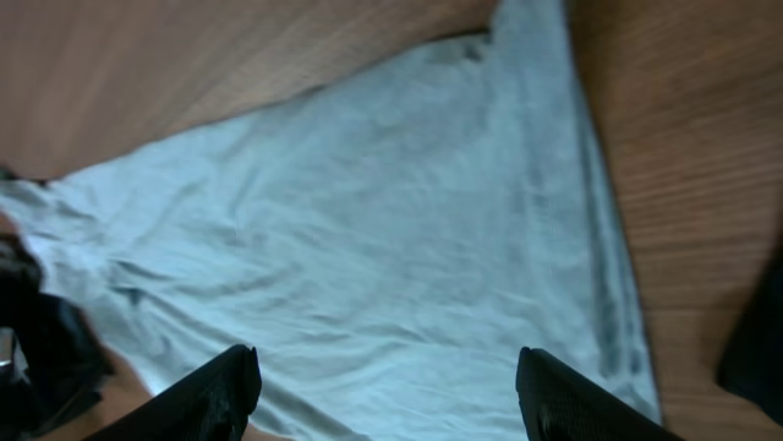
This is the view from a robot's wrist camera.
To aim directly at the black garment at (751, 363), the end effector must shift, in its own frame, down.
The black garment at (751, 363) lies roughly 14.1 cm from the fingertips.
